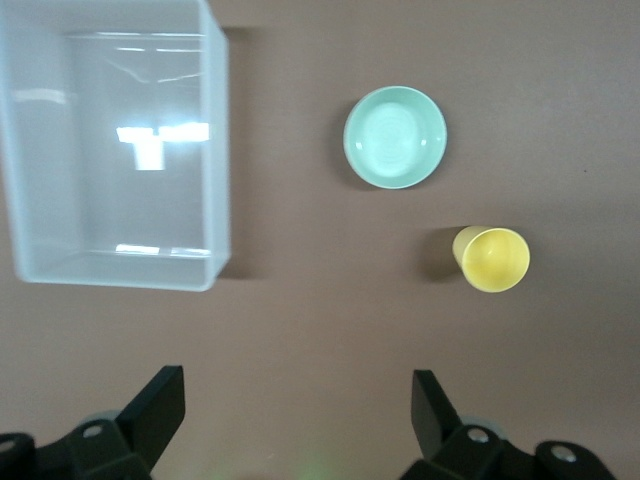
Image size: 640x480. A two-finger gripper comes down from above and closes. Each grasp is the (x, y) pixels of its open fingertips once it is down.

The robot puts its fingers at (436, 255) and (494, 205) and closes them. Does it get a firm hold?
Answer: No

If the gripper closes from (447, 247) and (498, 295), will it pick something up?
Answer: Yes

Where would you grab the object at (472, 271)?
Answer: [[462, 281], [503, 221]]

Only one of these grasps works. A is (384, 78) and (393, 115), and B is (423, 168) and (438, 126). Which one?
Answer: A

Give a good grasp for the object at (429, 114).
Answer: [[405, 161], [420, 187]]

